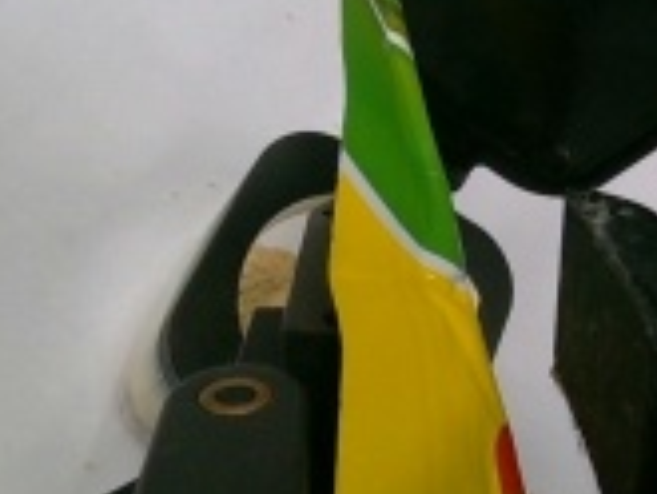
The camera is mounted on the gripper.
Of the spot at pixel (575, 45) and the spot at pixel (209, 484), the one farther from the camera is the spot at pixel (575, 45).
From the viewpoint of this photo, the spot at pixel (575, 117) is 194 millimeters away.
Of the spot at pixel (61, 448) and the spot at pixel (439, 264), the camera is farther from the spot at pixel (61, 448).
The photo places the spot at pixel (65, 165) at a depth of 272 millimeters.
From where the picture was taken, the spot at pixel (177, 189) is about 282 millimeters away.
